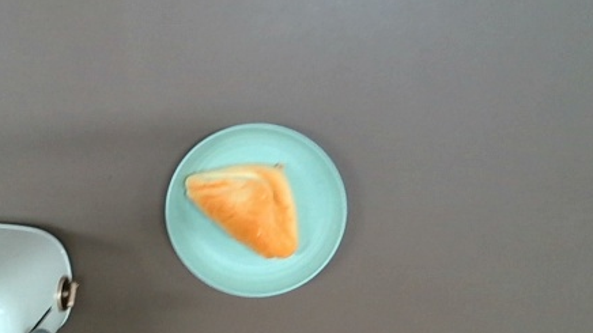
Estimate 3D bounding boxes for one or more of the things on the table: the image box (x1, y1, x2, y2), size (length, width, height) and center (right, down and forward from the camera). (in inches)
light green plate: [166, 124, 347, 298], [7.8, 7.7, 0.7], [-1.8, 2.0, 23.5] in

